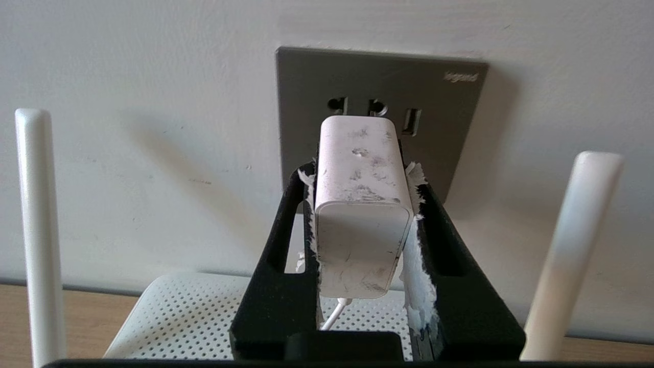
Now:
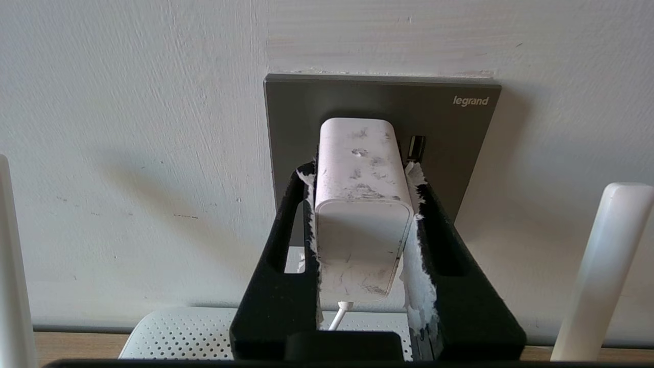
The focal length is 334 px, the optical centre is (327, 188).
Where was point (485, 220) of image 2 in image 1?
[477, 198]
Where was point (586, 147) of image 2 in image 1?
[572, 129]
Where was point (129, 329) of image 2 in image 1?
[139, 292]
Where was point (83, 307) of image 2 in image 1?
[101, 267]
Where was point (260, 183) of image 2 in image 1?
[269, 151]
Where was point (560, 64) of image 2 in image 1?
[545, 47]
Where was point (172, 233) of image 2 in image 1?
[187, 197]
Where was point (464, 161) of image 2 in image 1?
[455, 135]
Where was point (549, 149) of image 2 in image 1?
[536, 129]
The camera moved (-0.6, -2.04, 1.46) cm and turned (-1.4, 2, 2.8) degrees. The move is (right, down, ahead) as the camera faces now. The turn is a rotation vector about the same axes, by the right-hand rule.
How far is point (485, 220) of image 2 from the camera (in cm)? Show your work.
Same point in image 1: (477, 198)
Lens distortion: small
With the camera's turn undone = (477, 198) rotated by (1.4, -2, -2.8) degrees = (463, 183)
Shift in y = 183 − 220 = -37 px
Pixels from centre = 183 − 188 = -5 px
Depth = (focal length × move down − pixels from centre × move ahead) ÷ shift = (334 × (-2.04) − (-5) × 1.46) ÷ (-37) = (-681.36 − (-7.3)) ÷ (-37) = -674.06 ÷ (-37) = 18.2 cm
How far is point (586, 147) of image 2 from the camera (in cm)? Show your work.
Same point in image 1: (572, 129)
Lens distortion: small
With the camera's turn undone = (572, 129) rotated by (1.4, -2, -2.8) degrees = (552, 111)
Shift in y = 111 − 147 = -36 px
Pixels from centre = 111 − 188 = -77 px
Depth = (focal length × move down − pixels from centre × move ahead) ÷ shift = (334 × (-2.04) − (-77) × 1.46) ÷ (-36) = (-681.36 − (-112.42)) ÷ (-36) = -568.94 ÷ (-36) = 15.8 cm
